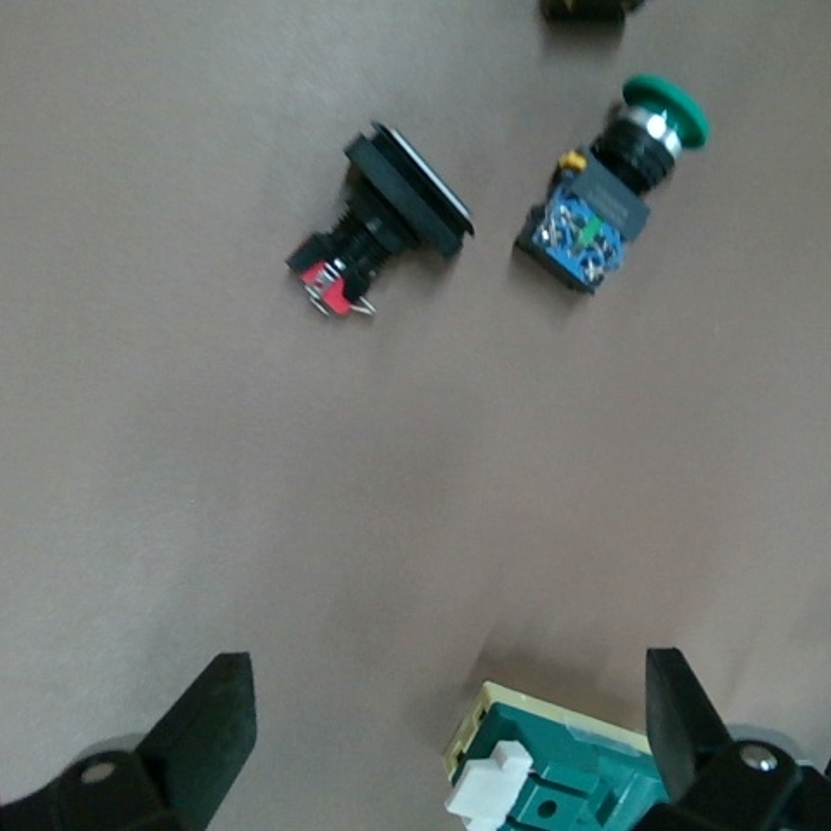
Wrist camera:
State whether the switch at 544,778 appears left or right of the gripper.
Should be right.
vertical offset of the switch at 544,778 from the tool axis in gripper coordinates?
It's 0.10 m down.
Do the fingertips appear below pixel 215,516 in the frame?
Yes.
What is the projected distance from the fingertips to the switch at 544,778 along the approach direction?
0.10 m from the fingertips.
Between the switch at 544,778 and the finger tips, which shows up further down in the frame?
The switch at 544,778 is further down in the frame.
